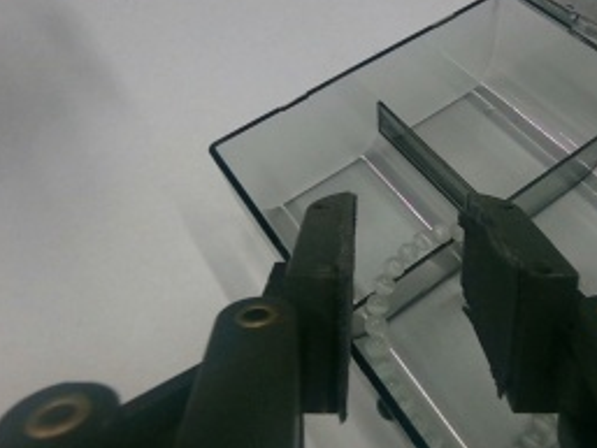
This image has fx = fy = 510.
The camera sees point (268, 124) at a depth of 15.8 centimetres.
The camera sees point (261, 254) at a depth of 18.5 centimetres.
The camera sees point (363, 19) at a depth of 24.3 centimetres.
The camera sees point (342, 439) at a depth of 14.8 centimetres.
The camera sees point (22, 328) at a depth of 18.9 centimetres.
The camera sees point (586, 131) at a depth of 18.3 centimetres.
